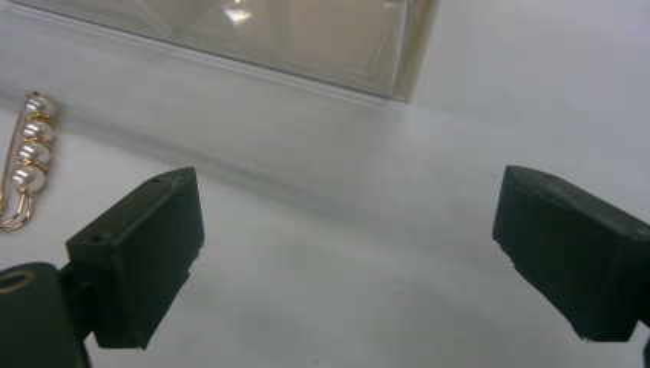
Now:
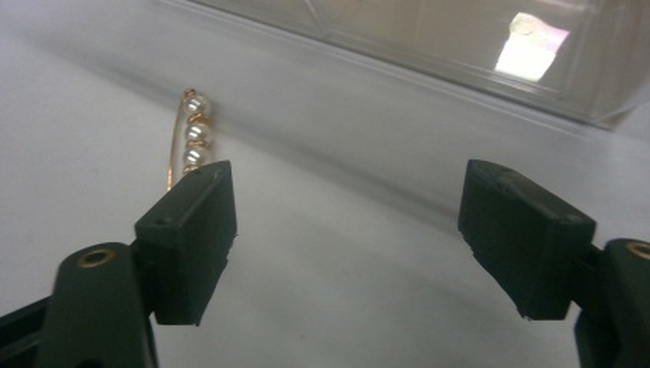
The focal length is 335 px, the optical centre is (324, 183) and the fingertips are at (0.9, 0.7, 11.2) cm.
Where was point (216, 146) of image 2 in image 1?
[59, 142]
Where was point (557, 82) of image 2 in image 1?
[365, 65]
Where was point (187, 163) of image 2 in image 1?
[20, 157]
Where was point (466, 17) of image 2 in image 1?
[297, 15]
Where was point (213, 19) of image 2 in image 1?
[66, 27]
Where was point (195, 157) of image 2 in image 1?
[29, 152]
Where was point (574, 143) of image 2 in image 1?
[378, 114]
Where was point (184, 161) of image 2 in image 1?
[17, 156]
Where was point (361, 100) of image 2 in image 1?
[201, 92]
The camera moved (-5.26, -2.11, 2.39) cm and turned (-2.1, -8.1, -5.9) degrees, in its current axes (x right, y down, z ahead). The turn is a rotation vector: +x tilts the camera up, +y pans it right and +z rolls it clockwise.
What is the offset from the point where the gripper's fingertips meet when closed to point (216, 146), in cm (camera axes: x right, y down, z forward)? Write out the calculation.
Same point in image 1: (59, 142)
Lens distortion: small
Without the rotation = (59, 142) rotated by (2.1, 8.1, 5.9) degrees = (133, 111)
Parallax in x = 133 - 216 = -83 px
Pixels from centre = 133 - 324 = -191 px
Depth = (focal length × move right - pixels from centre × move ahead) / parallax = (335 × (-5.26) - (-191) × 2.39) / (-83) = (-1762.1 - (-456.49)) / (-83) = -1305.61 / (-83) = 15.7 cm
Right of the camera = (x - centre x) × depth / focal length = (216 - 324) × 15.7 / 335 = -5.1 cm
Down from the camera = (y - centre y) × depth / focal length = (146 - 183) × 15.7 / 335 = -1.7 cm
Offset = (right, down, depth) - fingertips = (-5.1, -1.7, 15.7) - (0.9, 0.7, 11.2) = (-6.0, -2.4, 4.5) cm
Would the fingertips close on that exact spot? no
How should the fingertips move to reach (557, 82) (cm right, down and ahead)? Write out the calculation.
Same point in image 1: (365, 65)
Lens distortion: small
Without the rotation = (365, 65) rotated by (2.1, 8.1, 5.9) degrees = (428, 55)
Parallax in x = 428 - 557 = -129 px
Pixels from centre = 428 - 324 = 104 px
Depth = (focal length × move right - pixels from centre × move ahead) / parallax = (335 × (-5.26) - 104 × 2.39) / (-129) = (-1762.1 - 248.56) / (-129) = -2010.66 / (-129) = 15.6 cm
Right of the camera ≈ 11.0 cm
Down from the camera ≈ -4.8 cm
Offset = (right, down, depth) - fingertips = (11.0, -4.8, 15.6) - (0.9, 0.7, 11.2) = (10.1, -5.5, 4.4) cm
Would the fingertips close on that exact spot? no
